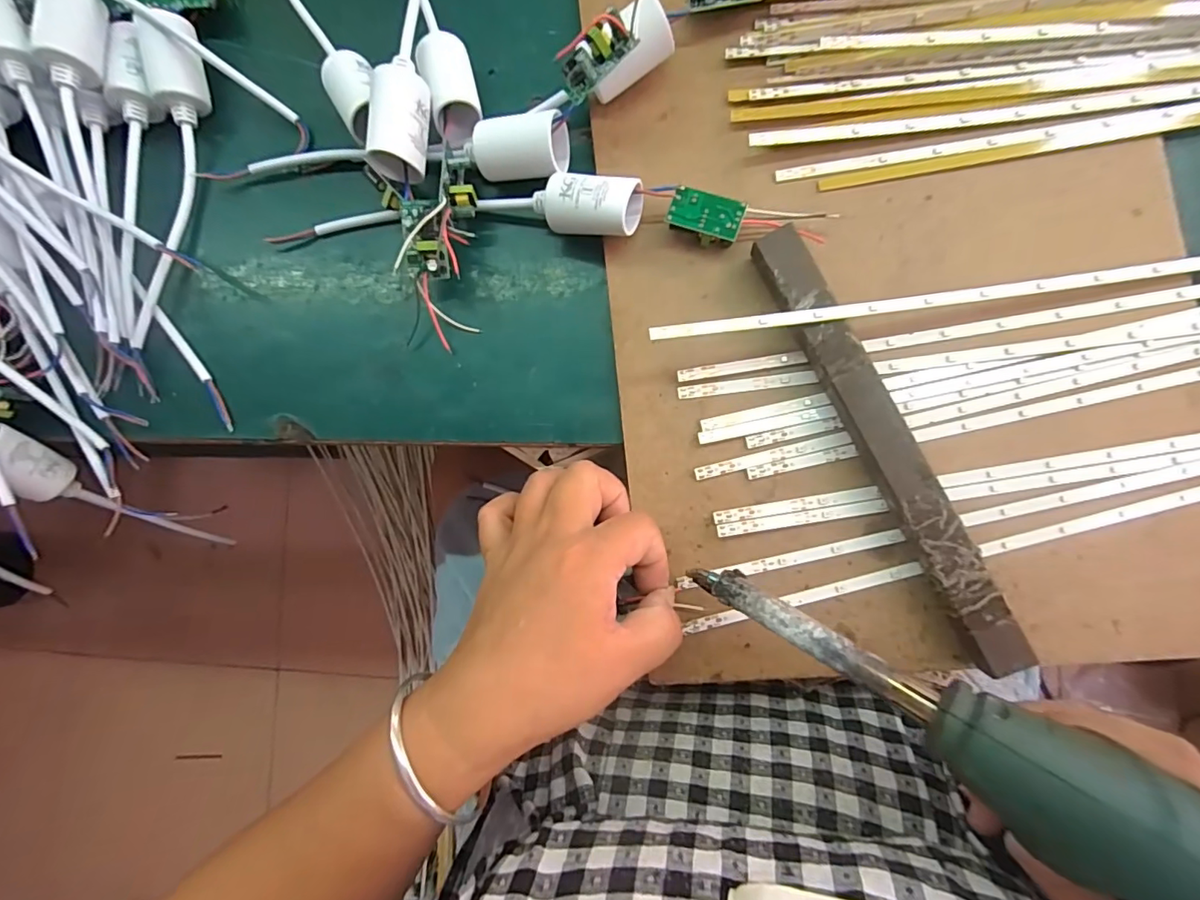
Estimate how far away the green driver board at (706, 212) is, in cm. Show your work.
Edges: (668, 206), (741, 227)
Real span ≈ 3.8 cm
Apparent span = sqrt((741 - 668)^2 + (227 - 206)^2) = 76 px
Focal length ≈ 510 px
Distance from the camera = focal length * real span / apparent span = 510 * 3.8 / 76 = 25.5 cm
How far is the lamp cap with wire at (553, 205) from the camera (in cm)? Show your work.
Edges: (269, 239), (636, 230)
Real span ≈ 19.1 cm
Apparent span = sqrt((636 - 269)^2 + (239 - 230)^2) = 367 px
Distance from the camera = focal length * real span / apparent span = 510 * 19.1 / 367 = 26.5 cm
